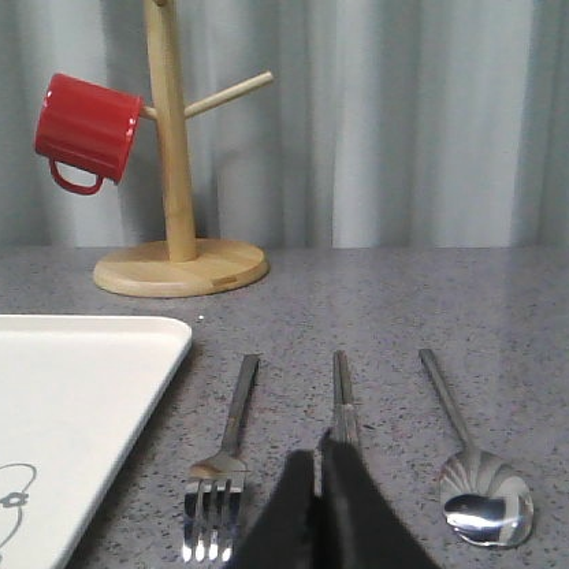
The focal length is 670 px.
<question>Estimate the distance from the fingertips to the silver spoon at (486, 499).
A. 17.4 cm B. 37.9 cm</question>
<answer>A</answer>
<question>How far is the slim utensil handle at (252, 361) from my fingertips?
A. 29.9 cm B. 18.8 cm</question>
<answer>A</answer>
<question>pointing line of jaws within 4.2 cm of the fork at (215, 484)
A. No B. Yes</question>
<answer>A</answer>
<question>The tray at (11, 416) is on the left or the right of the end effector?
A. left B. right</question>
<answer>A</answer>
<question>Given the gripper's current pointing direction, how far ahead of the fingertips is the fork at (215, 484)?
A. 18.1 cm B. 12.8 cm</question>
<answer>B</answer>
<question>How far ahead of the fingertips is the tray at (11, 416), measured along the gripper's pointing direction?
A. 31.5 cm B. 21.1 cm</question>
<answer>B</answer>
